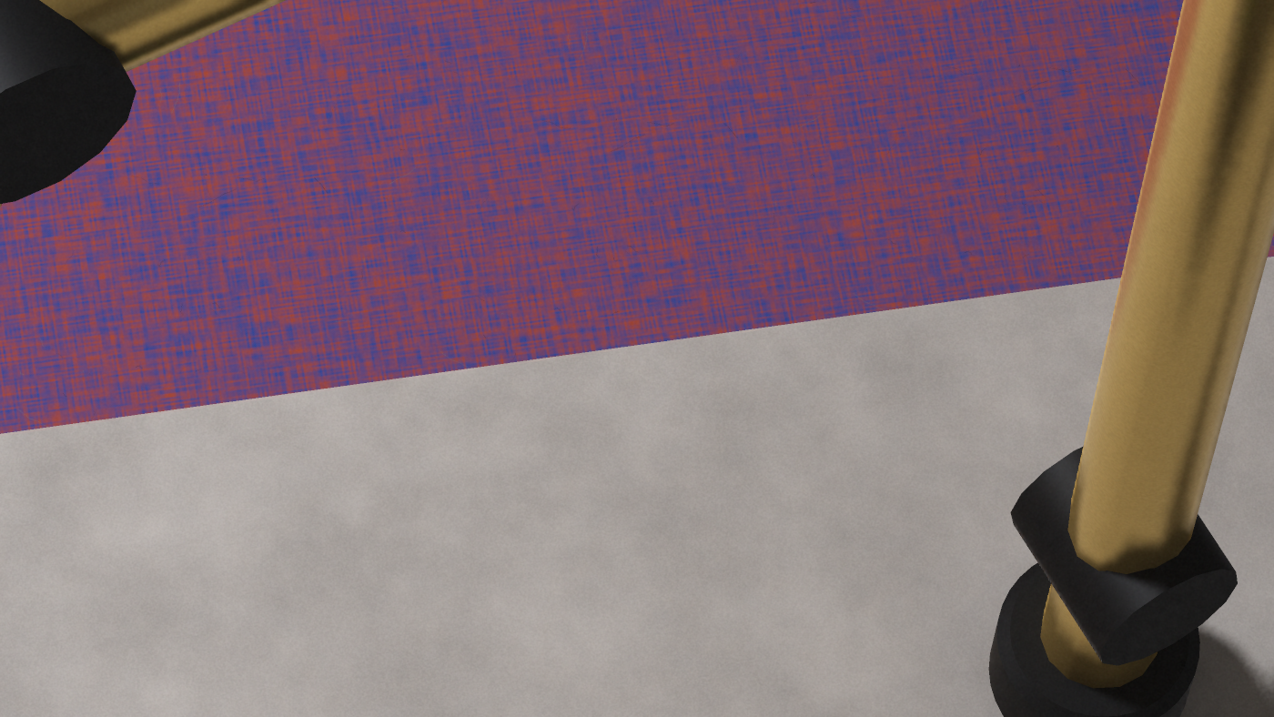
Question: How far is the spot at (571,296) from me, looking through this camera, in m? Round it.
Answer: About 2.7 m.

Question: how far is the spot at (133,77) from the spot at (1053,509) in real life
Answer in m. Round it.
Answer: About 1.0 m.

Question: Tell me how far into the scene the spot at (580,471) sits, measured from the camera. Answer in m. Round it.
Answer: About 2.0 m.

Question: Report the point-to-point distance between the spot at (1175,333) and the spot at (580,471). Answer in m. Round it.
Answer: About 0.3 m.

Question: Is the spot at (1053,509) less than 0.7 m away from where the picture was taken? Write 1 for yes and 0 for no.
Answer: 0

